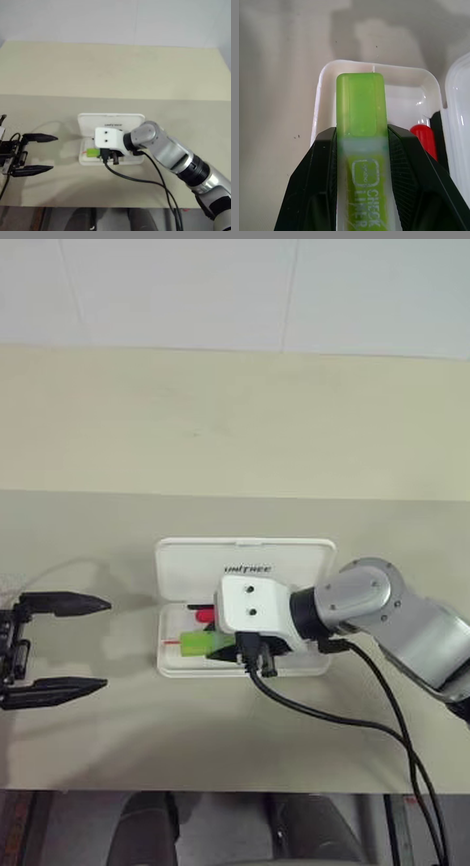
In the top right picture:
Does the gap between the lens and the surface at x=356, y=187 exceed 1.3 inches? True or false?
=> True.
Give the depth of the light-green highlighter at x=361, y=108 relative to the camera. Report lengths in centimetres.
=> It's roughly 8.9 centimetres from the lens.
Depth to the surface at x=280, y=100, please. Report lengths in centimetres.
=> 14.0 centimetres or so.
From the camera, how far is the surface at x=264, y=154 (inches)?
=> The camera is 4.9 inches from the surface at x=264, y=154.
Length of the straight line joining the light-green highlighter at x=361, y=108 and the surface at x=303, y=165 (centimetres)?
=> I'd say 3.8 centimetres.
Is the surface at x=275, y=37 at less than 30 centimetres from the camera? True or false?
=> True.
